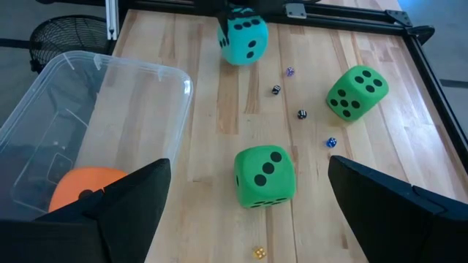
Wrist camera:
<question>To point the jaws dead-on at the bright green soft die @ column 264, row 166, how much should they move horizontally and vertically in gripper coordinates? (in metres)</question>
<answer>It's 0.034 metres right and 0.113 metres down.</answer>
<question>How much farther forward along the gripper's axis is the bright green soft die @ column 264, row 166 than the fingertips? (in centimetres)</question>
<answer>20.4 centimetres.</answer>
